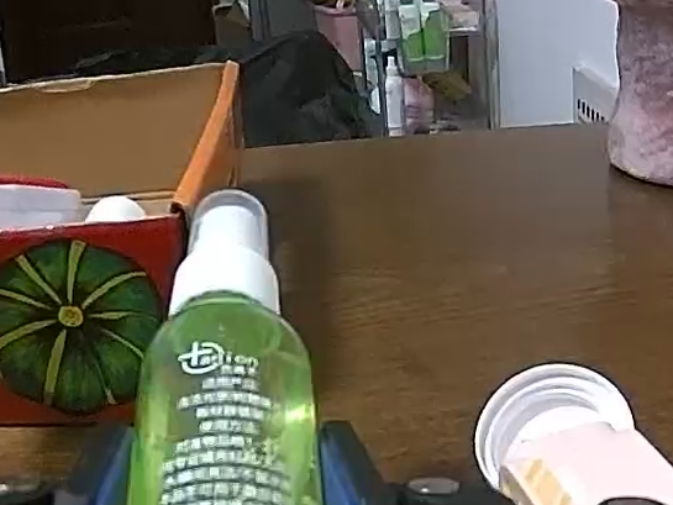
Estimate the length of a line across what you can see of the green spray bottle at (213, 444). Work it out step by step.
Physical size ~ 2.7 cm
Opposite edges: (131, 444), (319, 444)
Size in the image = 319 - 131 = 188 px
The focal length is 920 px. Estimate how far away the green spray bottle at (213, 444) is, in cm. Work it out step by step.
Distance from the camera = focal length * physical size / size in the image = 920 * 2.7 / 188 = 13.2 cm
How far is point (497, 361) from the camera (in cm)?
29.5
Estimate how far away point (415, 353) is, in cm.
30.7
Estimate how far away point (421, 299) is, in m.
0.345
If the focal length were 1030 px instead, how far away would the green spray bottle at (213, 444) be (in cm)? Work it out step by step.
Distance from the camera = focal length * physical size / size in the image = 1030 * 2.7 / 188 = 14.8 cm
